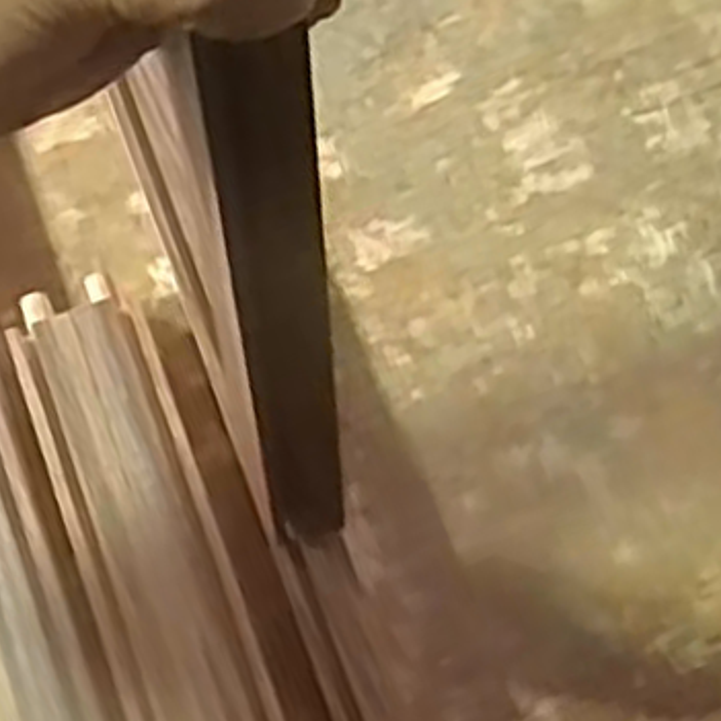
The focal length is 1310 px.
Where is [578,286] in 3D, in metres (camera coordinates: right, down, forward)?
(0.108, -0.035, 0.654)

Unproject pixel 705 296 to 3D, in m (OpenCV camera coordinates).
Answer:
(0.171, -0.031, 0.653)

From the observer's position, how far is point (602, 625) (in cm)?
57.9

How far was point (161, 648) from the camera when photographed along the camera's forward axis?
53.1 centimetres

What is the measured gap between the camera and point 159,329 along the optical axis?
644mm

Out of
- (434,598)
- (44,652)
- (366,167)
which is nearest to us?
(44,652)

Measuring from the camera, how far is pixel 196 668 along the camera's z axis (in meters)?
0.528

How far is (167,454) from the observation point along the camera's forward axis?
1.864 ft

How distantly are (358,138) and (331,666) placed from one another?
0.284 metres

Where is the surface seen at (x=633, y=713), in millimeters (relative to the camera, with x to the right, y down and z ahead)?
(122, 157, 562)

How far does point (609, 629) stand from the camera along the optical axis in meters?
0.578

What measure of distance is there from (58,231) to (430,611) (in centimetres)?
26.4

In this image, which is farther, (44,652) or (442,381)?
(442,381)

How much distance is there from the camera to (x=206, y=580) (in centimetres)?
54.7

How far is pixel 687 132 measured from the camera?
2.266 ft

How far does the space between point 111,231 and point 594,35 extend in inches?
10.73

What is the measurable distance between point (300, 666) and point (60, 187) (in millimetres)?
275

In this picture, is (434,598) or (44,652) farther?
(434,598)

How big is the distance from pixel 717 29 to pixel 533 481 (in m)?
0.274

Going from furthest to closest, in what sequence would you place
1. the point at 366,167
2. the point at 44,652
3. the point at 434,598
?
1. the point at 366,167
2. the point at 434,598
3. the point at 44,652

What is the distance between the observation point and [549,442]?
621 mm

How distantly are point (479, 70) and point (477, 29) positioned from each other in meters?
0.025
